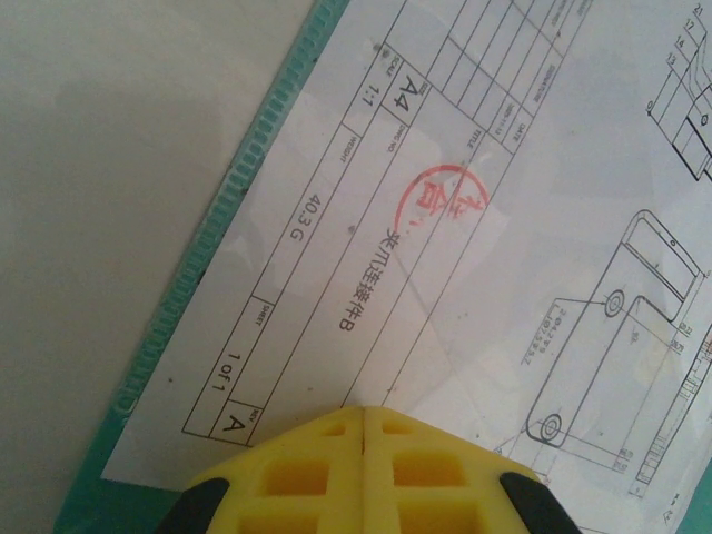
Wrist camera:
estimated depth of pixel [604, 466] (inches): 5.4
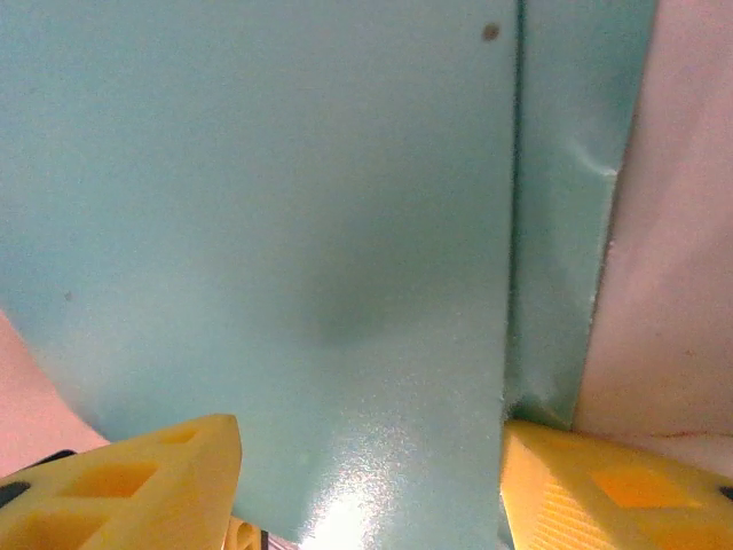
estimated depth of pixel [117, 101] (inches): 3.8
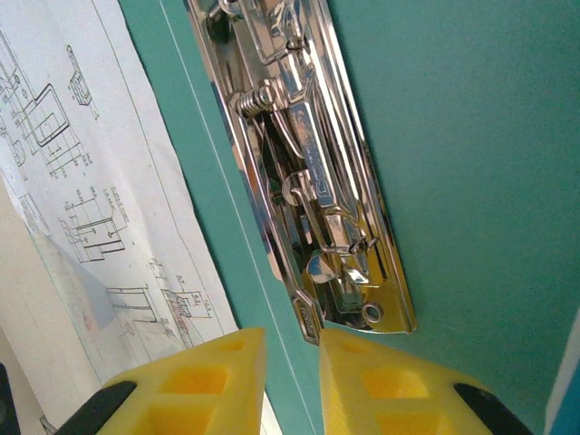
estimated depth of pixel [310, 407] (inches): 5.1
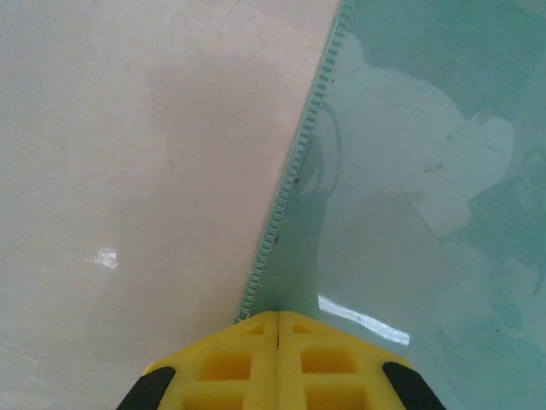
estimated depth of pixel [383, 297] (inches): 4.0
